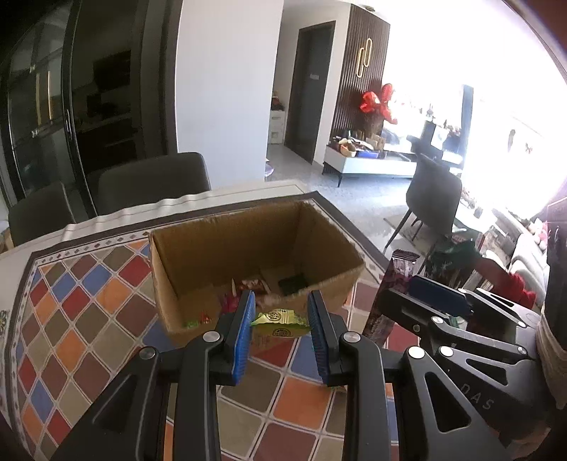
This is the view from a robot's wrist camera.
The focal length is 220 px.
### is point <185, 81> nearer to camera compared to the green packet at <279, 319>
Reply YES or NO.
NO

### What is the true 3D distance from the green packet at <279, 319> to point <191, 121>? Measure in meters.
Best guess: 1.32 meters.

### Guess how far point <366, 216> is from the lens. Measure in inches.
80 inches or so.

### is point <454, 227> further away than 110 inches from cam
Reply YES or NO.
NO

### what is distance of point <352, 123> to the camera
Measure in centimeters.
The camera is 232 centimeters from point <352, 123>.

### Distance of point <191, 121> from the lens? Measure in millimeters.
Somewhere near 1068 millimeters.

